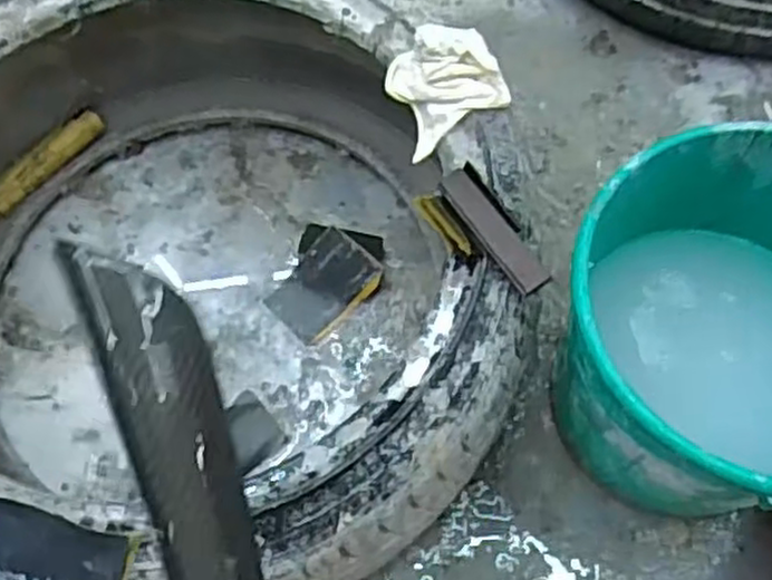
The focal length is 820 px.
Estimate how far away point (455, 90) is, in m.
0.64
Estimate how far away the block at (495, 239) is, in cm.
61.0
